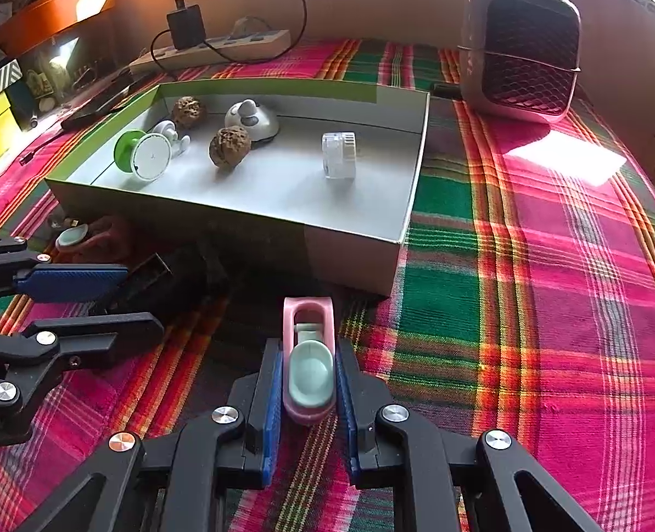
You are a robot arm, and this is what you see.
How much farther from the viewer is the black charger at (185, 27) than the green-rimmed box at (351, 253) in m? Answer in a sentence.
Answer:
Measured from the camera, the black charger at (185, 27) sits behind the green-rimmed box at (351, 253) by 0.238 meters.
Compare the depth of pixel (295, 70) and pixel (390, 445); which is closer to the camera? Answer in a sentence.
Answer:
In the depth comparison of pixel (295, 70) and pixel (390, 445), the closer one is pixel (390, 445).
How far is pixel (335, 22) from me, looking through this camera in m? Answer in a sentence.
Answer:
The scene depth at pixel (335, 22) is 0.425 meters.
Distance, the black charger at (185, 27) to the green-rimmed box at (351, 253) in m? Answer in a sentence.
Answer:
The black charger at (185, 27) and the green-rimmed box at (351, 253) sit about 0.469 meters from each other.
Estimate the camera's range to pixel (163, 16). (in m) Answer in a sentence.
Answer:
Seen from the camera, pixel (163, 16) lies at a depth of 0.441 meters.
